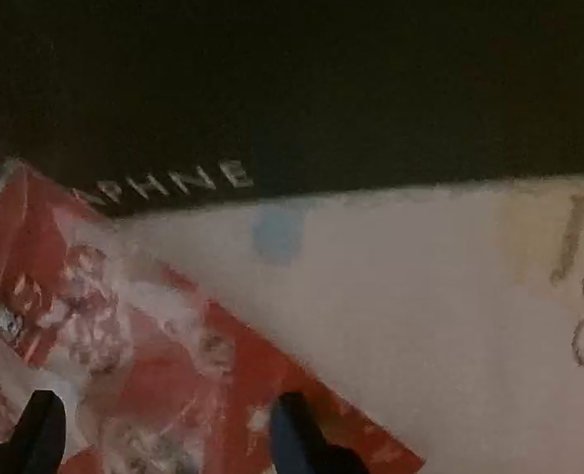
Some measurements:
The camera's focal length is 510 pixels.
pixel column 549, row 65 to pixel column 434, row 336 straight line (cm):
6.6
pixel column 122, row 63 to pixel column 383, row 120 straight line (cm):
5.8
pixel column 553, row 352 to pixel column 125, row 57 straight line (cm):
11.6
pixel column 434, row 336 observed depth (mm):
116
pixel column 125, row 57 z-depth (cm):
9.4
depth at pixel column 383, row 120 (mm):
113
